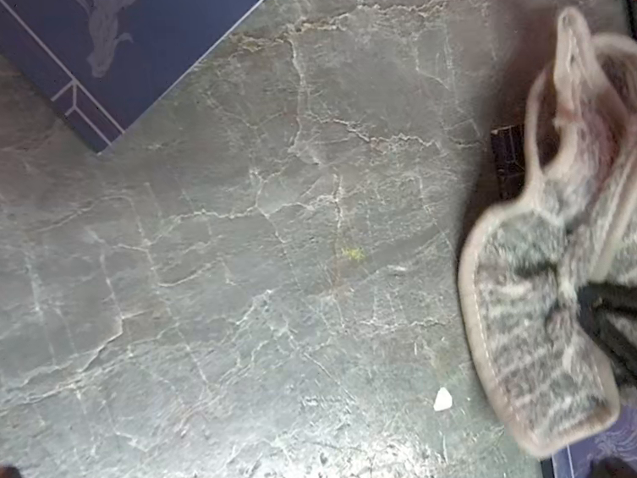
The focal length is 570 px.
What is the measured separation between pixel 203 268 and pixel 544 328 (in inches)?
5.63

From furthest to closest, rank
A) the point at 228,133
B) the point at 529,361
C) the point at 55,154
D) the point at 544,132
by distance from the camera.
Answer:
the point at 529,361 → the point at 544,132 → the point at 228,133 → the point at 55,154

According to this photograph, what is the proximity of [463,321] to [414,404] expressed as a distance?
38 millimetres

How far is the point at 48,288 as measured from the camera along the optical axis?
181 mm

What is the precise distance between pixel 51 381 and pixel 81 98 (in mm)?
84

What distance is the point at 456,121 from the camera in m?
0.24

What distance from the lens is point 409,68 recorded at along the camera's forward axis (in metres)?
0.23

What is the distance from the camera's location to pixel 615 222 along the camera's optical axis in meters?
0.22

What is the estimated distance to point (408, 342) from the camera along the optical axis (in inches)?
9.32

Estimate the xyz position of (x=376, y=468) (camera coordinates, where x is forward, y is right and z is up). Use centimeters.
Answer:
(23.4, 2.2, -8.2)

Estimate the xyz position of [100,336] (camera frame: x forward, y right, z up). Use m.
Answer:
(0.189, -0.071, -0.028)

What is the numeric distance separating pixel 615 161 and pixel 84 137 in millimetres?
190

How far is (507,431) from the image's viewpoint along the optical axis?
26.0cm

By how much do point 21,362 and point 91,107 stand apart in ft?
0.25

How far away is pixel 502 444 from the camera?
0.26m

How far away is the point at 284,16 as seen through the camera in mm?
206

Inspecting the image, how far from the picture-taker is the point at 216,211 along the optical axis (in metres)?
0.20

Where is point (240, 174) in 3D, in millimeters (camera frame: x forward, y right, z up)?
(204, -28, 23)

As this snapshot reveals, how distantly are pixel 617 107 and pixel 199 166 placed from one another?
6.29 inches

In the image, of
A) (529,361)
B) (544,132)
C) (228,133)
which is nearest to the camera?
(228,133)

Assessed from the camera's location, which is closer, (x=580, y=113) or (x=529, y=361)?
(x=580, y=113)

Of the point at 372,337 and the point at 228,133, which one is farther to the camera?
the point at 372,337

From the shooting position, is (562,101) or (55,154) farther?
(562,101)
